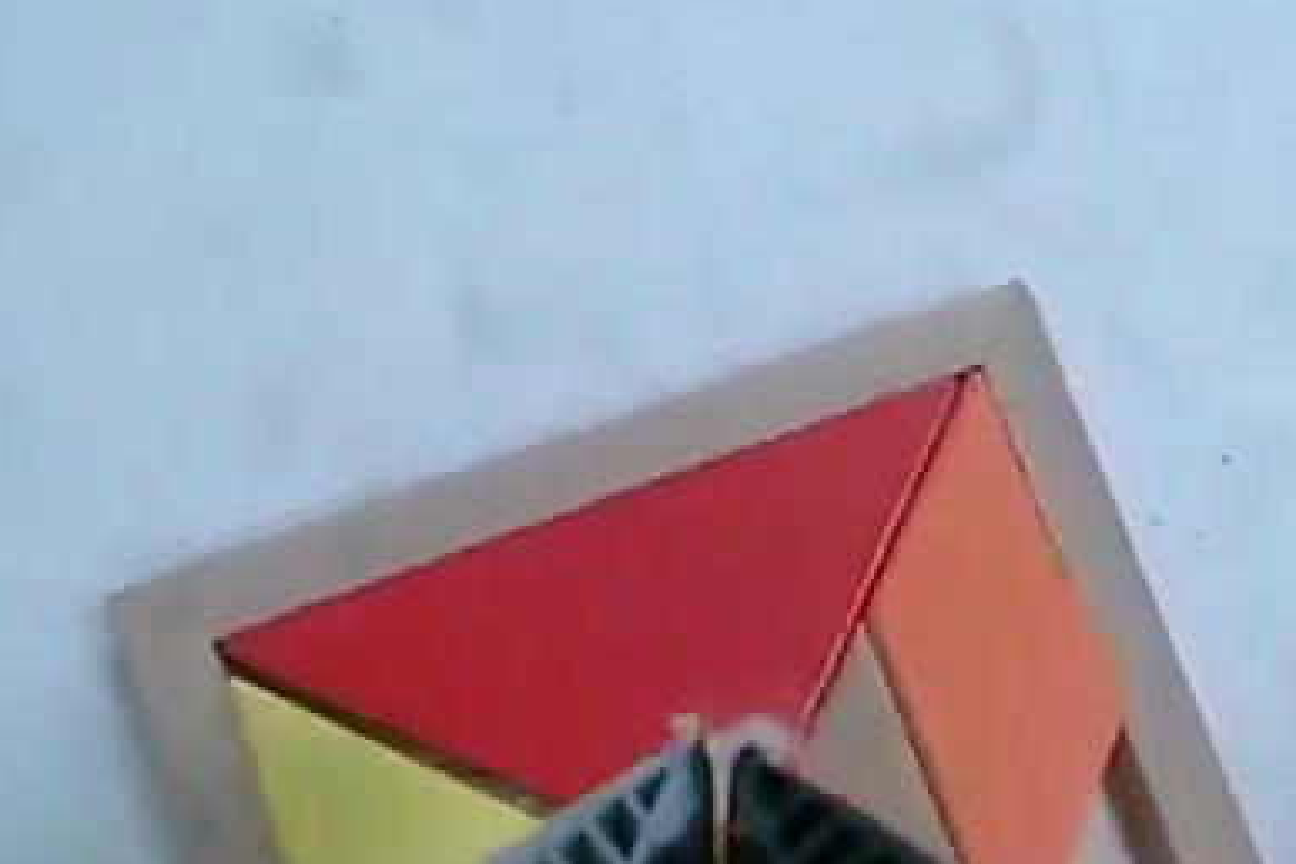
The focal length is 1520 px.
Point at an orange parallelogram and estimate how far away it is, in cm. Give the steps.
Position in the image: (1002, 664)
Endpoints: (895, 696), (1083, 614)
Apparent size = sqrt((1083 - 895)^2 + (696 - 614)^2) = 205 px
Real size ≈ 2.5 cm
Distance = focal length * real size / apparent size = 1520 * 2.5 / 205 = 18.5 cm
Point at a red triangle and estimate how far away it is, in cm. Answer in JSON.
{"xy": [611, 607], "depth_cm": 17.4}
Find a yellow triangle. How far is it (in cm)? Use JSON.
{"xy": [363, 808], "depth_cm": 16.8}
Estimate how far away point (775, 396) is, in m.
0.18
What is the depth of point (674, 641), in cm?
17.4
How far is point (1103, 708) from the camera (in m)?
0.18
